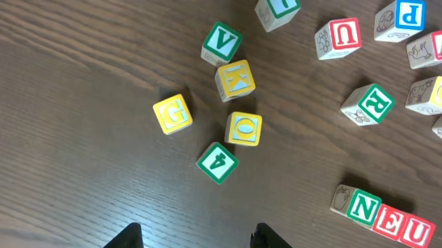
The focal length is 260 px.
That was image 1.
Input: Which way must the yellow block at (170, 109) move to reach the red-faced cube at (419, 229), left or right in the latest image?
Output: right
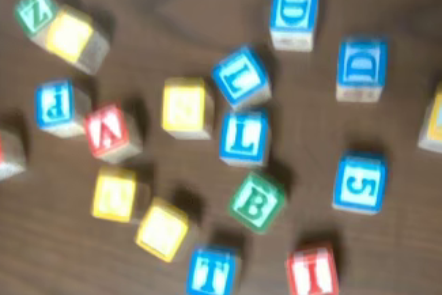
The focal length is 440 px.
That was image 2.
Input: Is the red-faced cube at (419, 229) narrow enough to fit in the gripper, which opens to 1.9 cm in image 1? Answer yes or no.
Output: no
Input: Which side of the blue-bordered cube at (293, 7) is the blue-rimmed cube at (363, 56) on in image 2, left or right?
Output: right
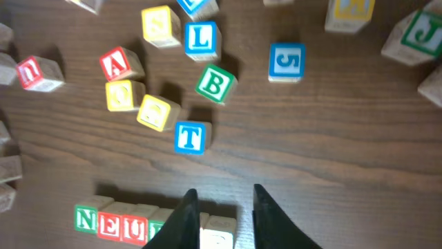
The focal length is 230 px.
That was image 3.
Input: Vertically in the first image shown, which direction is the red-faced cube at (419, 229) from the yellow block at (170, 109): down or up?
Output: down
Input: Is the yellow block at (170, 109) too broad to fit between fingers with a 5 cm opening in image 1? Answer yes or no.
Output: no
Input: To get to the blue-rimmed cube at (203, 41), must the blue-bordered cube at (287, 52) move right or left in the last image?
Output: left
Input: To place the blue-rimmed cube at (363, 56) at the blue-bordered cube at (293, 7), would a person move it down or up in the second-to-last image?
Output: up
